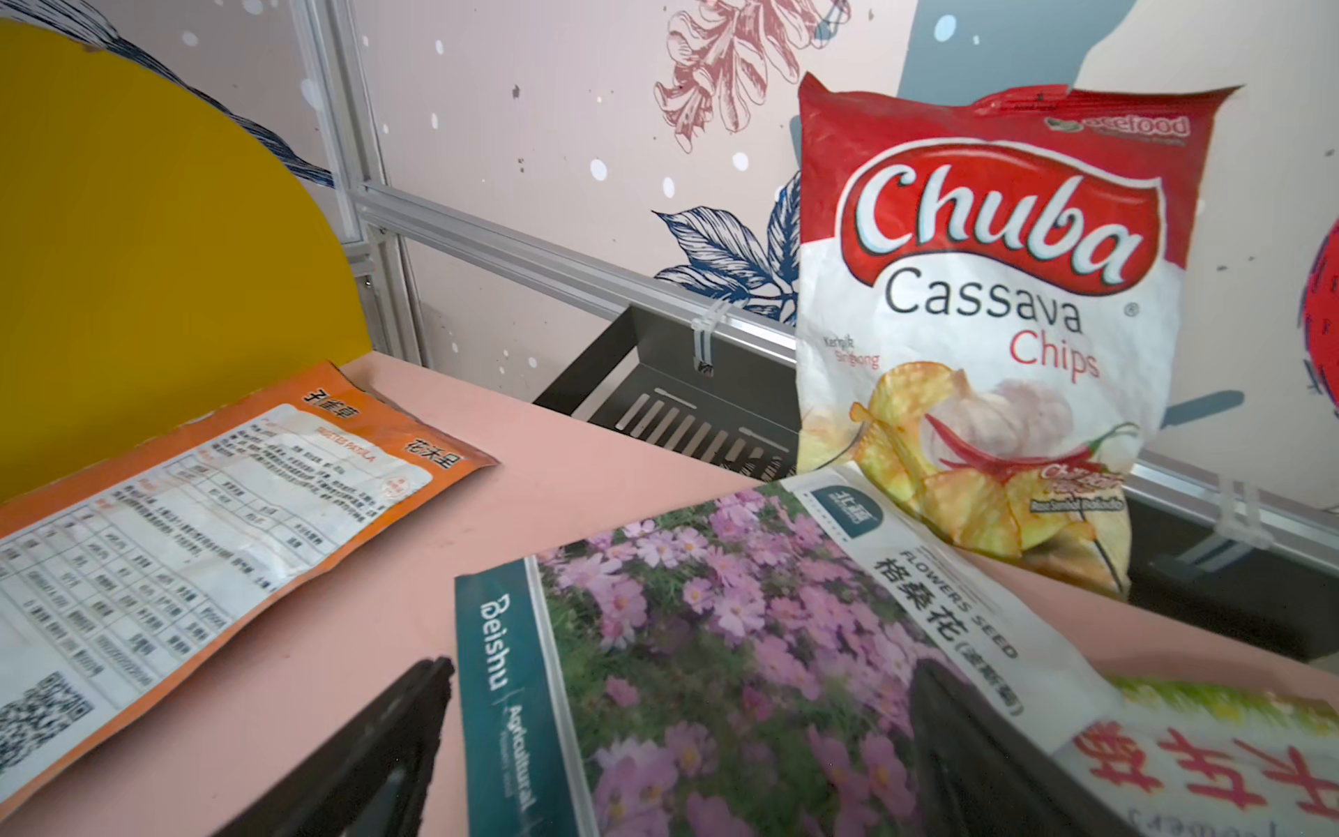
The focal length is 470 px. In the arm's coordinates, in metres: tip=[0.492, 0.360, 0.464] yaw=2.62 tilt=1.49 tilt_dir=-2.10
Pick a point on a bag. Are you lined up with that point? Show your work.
Bag: pixel (997, 222)
Where the gripper would land if lowered vertically: (655, 766)
Offset right in the picture: about 0.128 m
Offset up in the picture: about 0.155 m
Picture right, in the arm's axes = (cos(yaw), sin(yaw)) = (cos(2.62), sin(2.62)) = (-0.867, 0.498)
Picture up, in the arm's axes = (-sin(yaw), cos(yaw)) = (-0.498, -0.867)
Move = offset right * picture right + offset up * picture up = 0.128 * (-0.867, 0.498) + 0.155 * (-0.498, -0.867) = (-0.188, -0.071) m
New position = tip + move = (0.492, 0.360) + (-0.188, -0.071) = (0.304, 0.289) m
Distance to move = sqrt((-0.188)^2 + (-0.071)^2) = 0.201 m
Lined up (within 0.02 m)? 0.201 >= 0.02, so no
